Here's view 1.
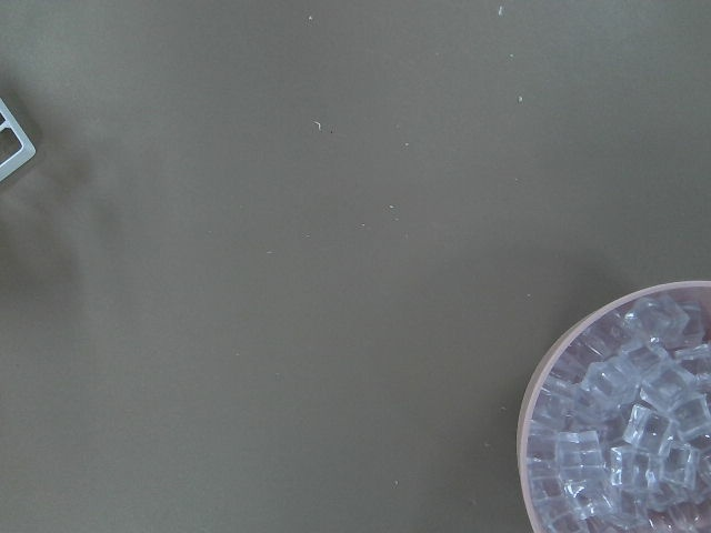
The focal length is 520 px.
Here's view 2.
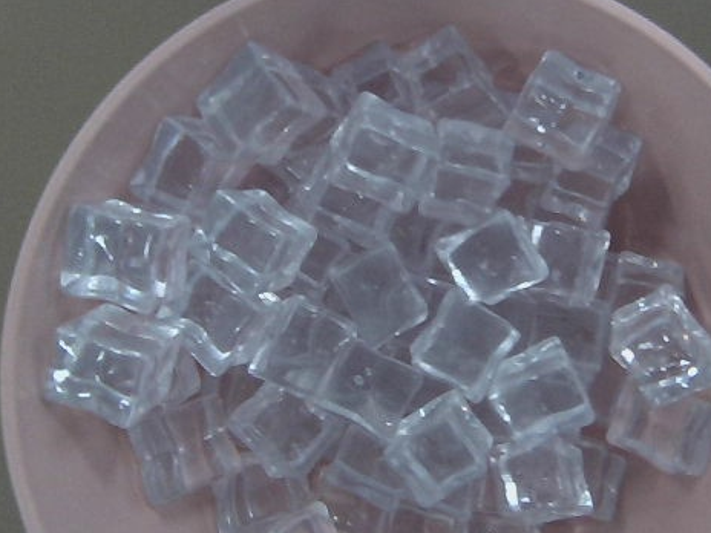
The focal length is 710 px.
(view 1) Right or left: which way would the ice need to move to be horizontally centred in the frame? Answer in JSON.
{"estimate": "left"}

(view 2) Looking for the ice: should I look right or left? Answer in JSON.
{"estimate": "left"}

